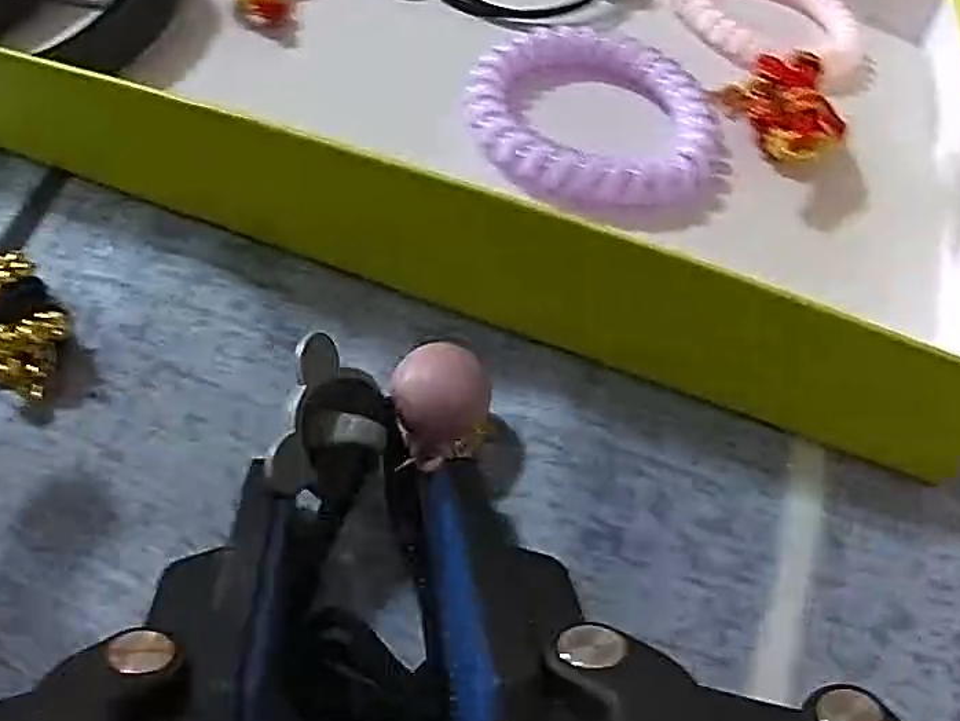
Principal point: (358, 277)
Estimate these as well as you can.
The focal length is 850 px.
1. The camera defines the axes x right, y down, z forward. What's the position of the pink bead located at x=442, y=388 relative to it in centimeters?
(1.2, 1.5, 11.7)
